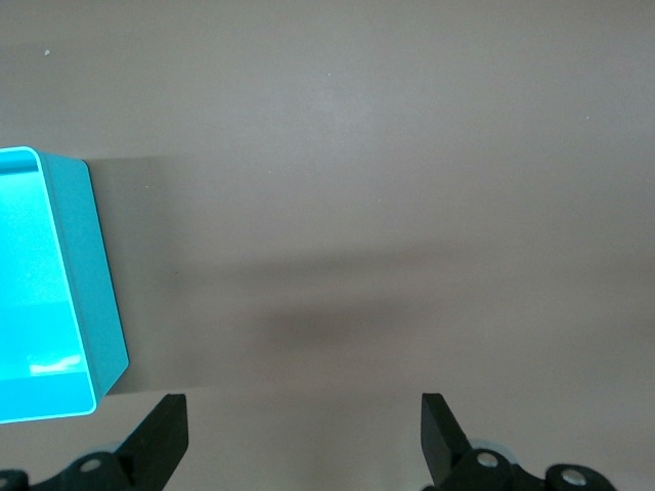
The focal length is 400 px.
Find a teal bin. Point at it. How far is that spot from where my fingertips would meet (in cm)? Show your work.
Where the fingertips would meet: at (305, 399), depth ≈ 16.4 cm
Teal bin: at (62, 343), depth ≈ 57.4 cm
Forward = object depth - fingertip depth = 57.4 - 16.4 = 41.0 cm
Right of the fingertips ≈ -38.1 cm
Down from the fingertips ≈ 7.4 cm
Distance = √(forward² + right² + down²) = √(41.0² + (-38.1)² + 7.4²) = 56.5 cm
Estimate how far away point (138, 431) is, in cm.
12.2
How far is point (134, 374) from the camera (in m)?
0.585
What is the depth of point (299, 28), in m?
0.492
